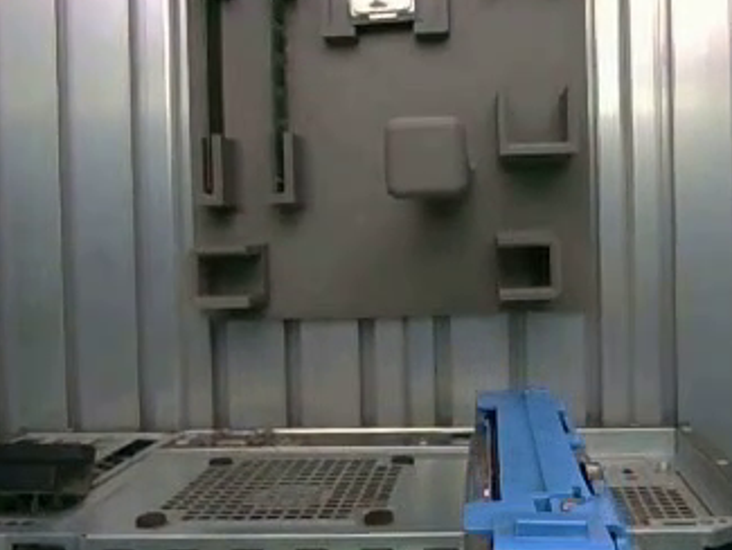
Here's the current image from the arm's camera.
Euclidean distance the spot at pixel 363,43 to the spot at pixel 106,7 (centimeters): 14.2
Euclidean distance the spot at pixel 332,323 to the spot at pixel 413,361 (centimeters): 4.7
Euclidean distance the spot at pixel 95,154 to the spot at pixel 649,228 (centimeters): 29.8
camera depth of the spot at pixel 363,43 (centimeters): 46.1
